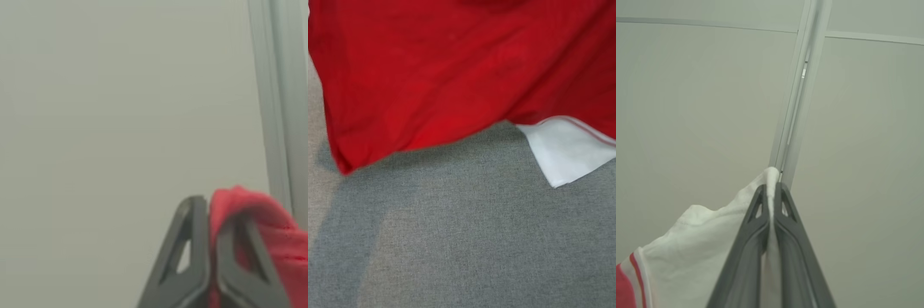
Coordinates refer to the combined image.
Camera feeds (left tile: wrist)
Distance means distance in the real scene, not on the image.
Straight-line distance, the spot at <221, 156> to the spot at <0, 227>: 0.256m.
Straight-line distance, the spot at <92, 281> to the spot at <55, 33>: 0.271m.
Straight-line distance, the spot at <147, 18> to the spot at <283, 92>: 0.185m.
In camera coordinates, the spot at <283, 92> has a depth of 0.573m.
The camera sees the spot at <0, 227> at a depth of 0.511m.
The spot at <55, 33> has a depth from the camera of 0.514m.
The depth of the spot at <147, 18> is 0.535m.
